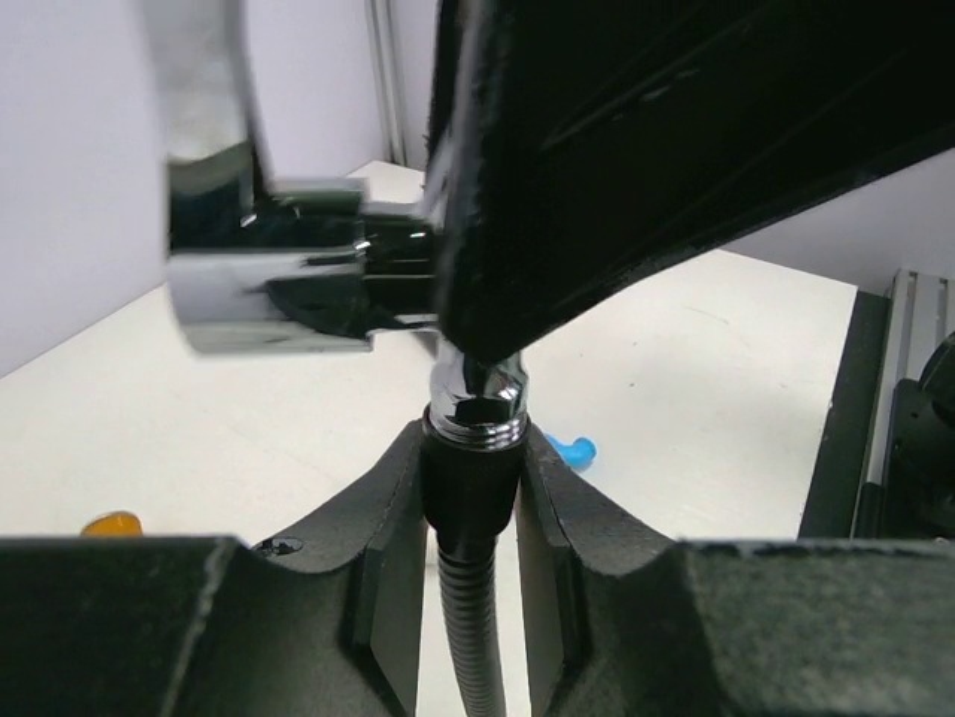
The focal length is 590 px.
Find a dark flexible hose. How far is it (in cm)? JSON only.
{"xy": [466, 571], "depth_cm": 13.0}
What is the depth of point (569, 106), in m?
0.070
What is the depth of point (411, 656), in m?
0.100
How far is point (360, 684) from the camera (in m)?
0.067
